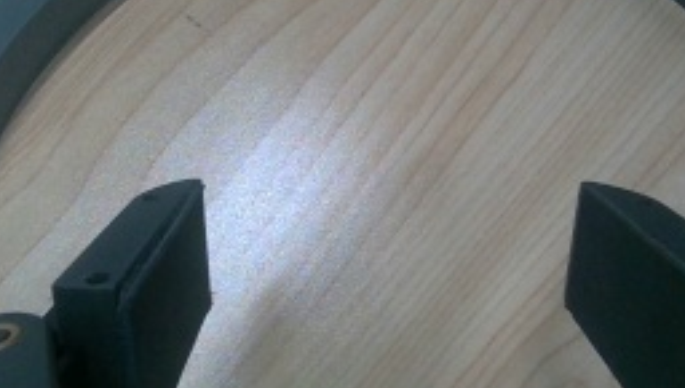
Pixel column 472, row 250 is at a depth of one hundred forty-eight millimetres.
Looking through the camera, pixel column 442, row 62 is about one hundred sixty-three millimetres away.
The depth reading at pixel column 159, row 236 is eighty-four millimetres.
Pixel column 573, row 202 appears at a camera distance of one hundred fifty-two millimetres.
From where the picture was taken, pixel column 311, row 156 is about one hundred fifty-four millimetres away.
